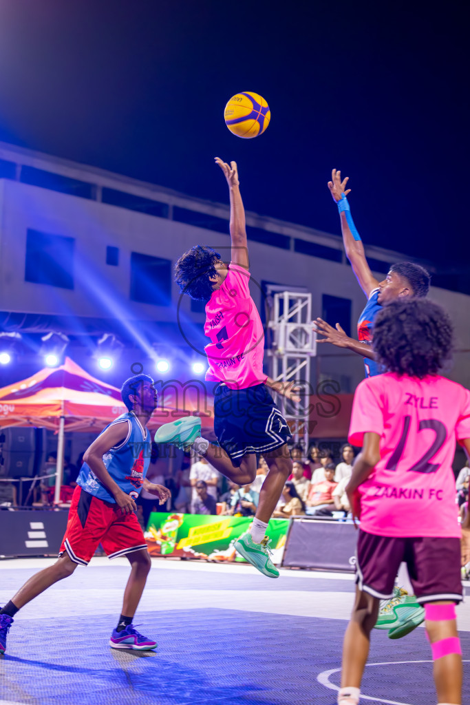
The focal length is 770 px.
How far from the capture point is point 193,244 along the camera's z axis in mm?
26594

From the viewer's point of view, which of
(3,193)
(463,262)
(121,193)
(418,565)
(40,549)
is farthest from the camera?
(463,262)

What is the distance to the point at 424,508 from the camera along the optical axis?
3434 millimetres

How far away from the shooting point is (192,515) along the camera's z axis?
14906 millimetres

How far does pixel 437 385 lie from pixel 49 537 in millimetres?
12146

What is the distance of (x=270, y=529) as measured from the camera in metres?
13.9

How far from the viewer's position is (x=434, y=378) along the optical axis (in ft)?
12.0

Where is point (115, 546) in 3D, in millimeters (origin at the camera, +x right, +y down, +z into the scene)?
(-948, 1533, 6098)

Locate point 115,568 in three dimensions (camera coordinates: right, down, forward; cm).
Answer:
(-205, 370, 1322)

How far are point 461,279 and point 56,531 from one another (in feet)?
79.2

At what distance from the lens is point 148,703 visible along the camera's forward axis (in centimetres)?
434

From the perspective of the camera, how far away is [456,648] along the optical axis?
11.0ft

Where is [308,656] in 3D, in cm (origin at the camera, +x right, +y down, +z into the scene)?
(55, 228, 577)

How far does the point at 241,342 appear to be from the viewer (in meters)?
5.35

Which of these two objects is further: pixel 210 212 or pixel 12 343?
pixel 210 212

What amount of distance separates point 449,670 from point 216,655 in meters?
2.81

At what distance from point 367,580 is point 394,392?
0.87 m

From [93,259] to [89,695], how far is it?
21.0 m

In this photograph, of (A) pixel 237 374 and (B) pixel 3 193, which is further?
(B) pixel 3 193

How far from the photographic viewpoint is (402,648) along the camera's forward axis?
6418 millimetres

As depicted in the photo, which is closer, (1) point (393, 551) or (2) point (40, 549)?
(1) point (393, 551)

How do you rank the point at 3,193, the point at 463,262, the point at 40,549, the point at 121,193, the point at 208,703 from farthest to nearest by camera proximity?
the point at 463,262, the point at 121,193, the point at 3,193, the point at 40,549, the point at 208,703

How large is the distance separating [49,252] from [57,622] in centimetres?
1804
